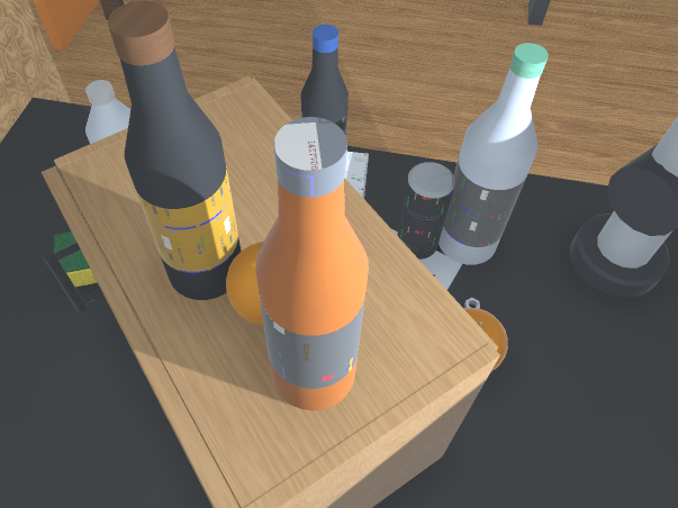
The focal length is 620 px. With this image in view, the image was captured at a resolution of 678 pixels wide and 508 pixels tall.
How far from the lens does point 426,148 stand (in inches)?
81.61

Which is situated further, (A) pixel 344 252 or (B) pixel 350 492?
(B) pixel 350 492

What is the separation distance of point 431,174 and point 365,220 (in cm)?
21.4

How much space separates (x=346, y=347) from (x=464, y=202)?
1.286ft

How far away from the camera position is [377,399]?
43.2cm

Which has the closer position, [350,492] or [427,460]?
[350,492]

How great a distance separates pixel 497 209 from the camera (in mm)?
702

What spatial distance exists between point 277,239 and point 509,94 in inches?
15.22

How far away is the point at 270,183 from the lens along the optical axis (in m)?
0.535

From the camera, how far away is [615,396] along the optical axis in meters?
0.709

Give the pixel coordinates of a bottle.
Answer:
(494,163)

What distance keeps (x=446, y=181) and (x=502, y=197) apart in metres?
0.062

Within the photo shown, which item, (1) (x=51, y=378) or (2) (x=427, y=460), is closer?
(2) (x=427, y=460)

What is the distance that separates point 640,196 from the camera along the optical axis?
2.167 ft

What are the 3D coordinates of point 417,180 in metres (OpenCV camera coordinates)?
(0.089, -0.083, 0.698)

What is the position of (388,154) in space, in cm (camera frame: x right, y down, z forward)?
(7.2, -14.6, 89.9)

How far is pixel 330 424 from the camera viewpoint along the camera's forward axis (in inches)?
16.58

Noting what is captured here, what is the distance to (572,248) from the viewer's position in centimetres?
79.9
